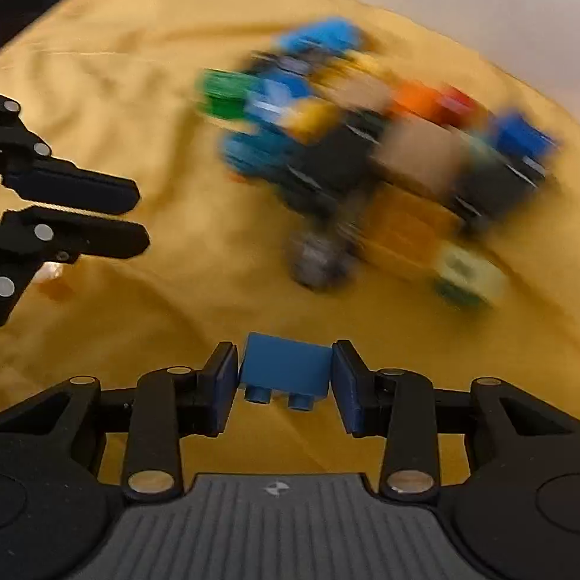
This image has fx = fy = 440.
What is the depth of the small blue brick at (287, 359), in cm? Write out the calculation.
Physical size: about 1.8 cm
Edges: (281, 395), (291, 339)
Size in pixels = sqrt((291 - 281)^2 + (395 - 339)^2) = 57 px
Distance = focal length * physical size / size in pixels = 440 * 1.8 / 57 = 13.9 cm
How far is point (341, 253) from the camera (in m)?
0.188
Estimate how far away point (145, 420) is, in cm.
7.4
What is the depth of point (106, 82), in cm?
27.8
